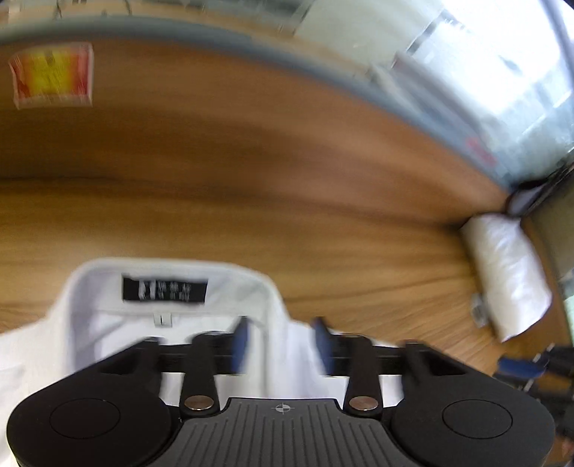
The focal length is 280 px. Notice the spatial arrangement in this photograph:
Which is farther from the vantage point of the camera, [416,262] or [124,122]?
[416,262]

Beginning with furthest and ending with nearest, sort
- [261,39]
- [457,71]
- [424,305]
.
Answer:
1. [424,305]
2. [457,71]
3. [261,39]

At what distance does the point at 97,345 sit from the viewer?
5.14 inches

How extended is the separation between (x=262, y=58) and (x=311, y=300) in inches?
7.45

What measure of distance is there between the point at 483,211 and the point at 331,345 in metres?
0.459

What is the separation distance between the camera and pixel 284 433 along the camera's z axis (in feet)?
0.155

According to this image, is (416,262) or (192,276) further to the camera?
(416,262)

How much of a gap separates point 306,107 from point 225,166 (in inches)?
3.19

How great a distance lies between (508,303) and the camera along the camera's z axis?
1.137 feet

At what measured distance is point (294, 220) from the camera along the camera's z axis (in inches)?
10.58

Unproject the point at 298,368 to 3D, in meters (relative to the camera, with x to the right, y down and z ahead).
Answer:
(0.008, 0.093, 0.176)

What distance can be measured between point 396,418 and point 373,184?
25.2 cm

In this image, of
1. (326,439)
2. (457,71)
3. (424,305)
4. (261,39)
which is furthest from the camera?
(424,305)

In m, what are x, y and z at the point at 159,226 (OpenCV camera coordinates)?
(-0.100, -0.007, 0.204)

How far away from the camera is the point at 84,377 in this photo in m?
0.055

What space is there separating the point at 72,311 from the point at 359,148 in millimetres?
246

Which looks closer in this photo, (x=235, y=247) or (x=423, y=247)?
(x=235, y=247)

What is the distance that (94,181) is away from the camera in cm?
19.2

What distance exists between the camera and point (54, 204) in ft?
0.544

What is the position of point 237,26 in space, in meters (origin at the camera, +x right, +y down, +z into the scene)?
(-0.030, -0.125, 0.132)

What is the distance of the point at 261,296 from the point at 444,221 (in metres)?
0.352

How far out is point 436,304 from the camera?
1.014 feet

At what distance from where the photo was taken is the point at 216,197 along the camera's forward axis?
24.2 centimetres
